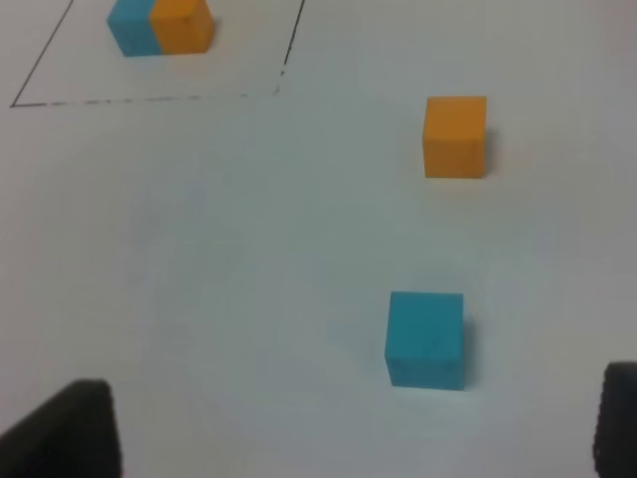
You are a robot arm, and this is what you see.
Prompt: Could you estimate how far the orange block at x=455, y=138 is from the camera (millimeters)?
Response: 433mm

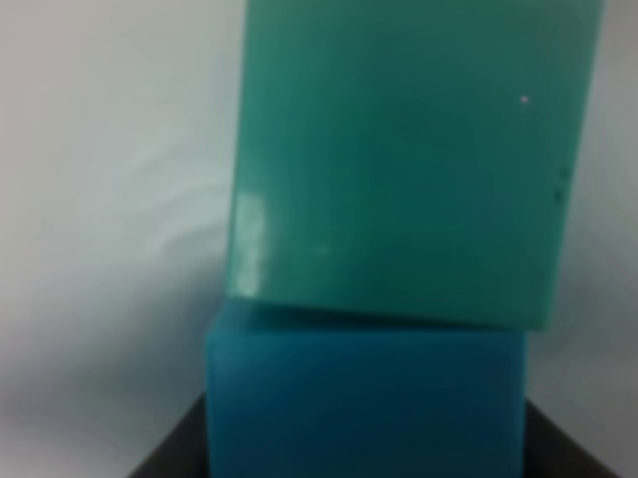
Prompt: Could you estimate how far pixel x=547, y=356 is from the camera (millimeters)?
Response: 121mm

